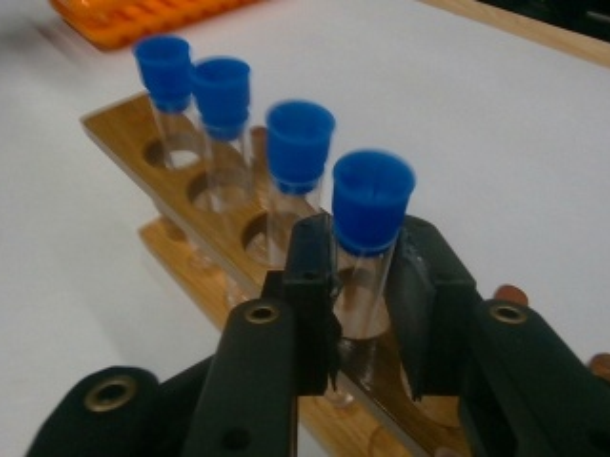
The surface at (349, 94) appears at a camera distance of 0.33 meters.
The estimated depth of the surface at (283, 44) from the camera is 0.39 meters.
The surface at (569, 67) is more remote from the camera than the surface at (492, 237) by 0.12 meters.
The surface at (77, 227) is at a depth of 0.25 meters.
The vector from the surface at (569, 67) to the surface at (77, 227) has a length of 0.40 meters.
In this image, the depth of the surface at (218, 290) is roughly 0.20 meters.
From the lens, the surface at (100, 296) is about 0.22 meters away.
